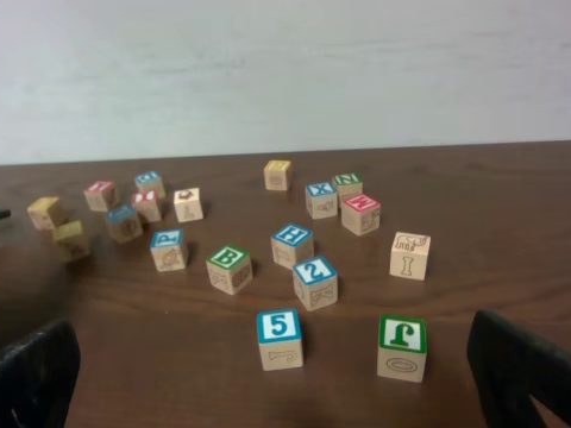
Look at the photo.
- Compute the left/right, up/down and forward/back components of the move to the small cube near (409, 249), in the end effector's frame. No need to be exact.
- right by 0.12 m, down by 0.10 m, forward by 0.22 m
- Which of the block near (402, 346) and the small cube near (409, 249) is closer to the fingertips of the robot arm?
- the block
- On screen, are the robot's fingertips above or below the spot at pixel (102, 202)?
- below
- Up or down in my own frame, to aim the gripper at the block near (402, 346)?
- down
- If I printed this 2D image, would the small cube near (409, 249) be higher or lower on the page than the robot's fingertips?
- higher
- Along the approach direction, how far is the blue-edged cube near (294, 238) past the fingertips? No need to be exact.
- 0.25 m
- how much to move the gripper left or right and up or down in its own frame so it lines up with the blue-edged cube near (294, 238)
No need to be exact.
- right by 0.03 m, down by 0.10 m
